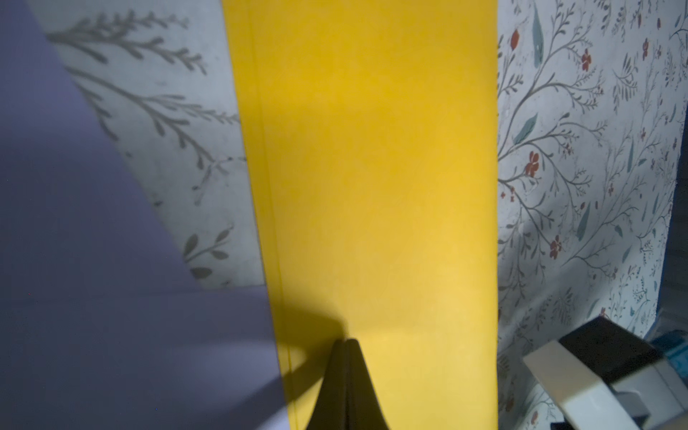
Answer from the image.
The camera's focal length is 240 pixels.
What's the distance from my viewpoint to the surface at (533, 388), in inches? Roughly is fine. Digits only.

8

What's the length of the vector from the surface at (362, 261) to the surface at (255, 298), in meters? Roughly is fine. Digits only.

0.04

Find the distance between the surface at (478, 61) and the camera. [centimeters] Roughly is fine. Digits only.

11

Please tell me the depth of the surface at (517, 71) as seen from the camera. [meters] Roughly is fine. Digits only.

0.13

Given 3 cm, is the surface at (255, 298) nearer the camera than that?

No.

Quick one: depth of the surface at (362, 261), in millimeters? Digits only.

93

